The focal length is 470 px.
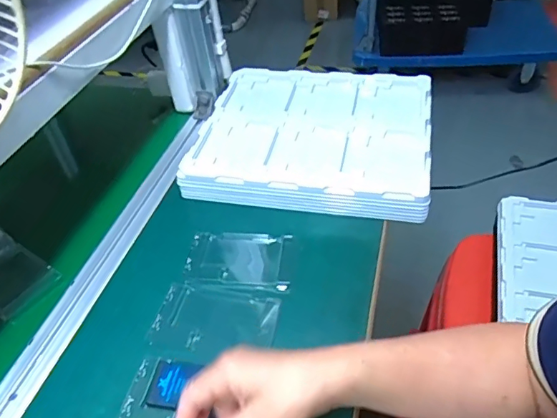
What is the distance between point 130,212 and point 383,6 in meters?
1.76

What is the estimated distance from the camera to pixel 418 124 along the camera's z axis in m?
0.67

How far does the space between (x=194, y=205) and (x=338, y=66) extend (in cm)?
196.2

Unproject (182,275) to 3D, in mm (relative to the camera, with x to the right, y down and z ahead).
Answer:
(-108, 75, 537)

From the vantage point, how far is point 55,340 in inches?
19.86

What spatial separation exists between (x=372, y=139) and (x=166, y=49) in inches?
13.42

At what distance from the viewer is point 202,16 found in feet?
2.30

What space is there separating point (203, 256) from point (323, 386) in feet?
0.82

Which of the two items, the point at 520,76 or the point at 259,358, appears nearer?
the point at 259,358

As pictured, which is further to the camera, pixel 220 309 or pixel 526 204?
pixel 526 204

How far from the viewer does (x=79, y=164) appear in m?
1.01

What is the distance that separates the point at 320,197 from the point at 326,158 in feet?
0.20

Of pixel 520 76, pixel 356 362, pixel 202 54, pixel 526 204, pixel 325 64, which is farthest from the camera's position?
pixel 325 64

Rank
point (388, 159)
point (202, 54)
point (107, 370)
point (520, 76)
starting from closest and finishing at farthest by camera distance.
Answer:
point (107, 370) < point (388, 159) < point (202, 54) < point (520, 76)

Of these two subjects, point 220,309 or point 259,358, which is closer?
point 259,358

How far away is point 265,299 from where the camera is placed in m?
0.51

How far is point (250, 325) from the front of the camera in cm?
49.7

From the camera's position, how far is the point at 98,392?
44.9 centimetres

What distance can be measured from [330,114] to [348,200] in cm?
16.6

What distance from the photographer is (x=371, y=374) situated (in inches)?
14.22

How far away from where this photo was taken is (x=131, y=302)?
0.53m

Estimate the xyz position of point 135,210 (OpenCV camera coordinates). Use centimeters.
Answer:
(-18.5, 0.2, 61.6)

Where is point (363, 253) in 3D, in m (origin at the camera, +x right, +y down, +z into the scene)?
(0.101, 0.053, 0.566)
